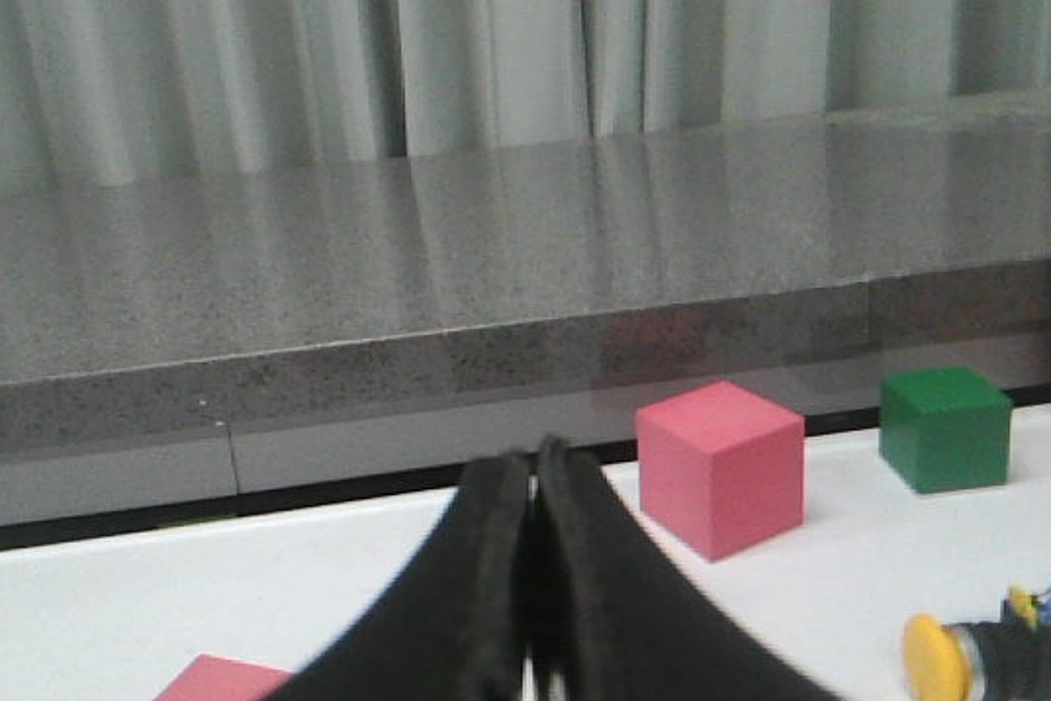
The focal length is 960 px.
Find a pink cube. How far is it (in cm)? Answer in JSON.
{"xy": [717, 447], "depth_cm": 45.5}
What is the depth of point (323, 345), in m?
0.522
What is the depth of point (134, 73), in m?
1.080
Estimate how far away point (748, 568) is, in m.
0.464
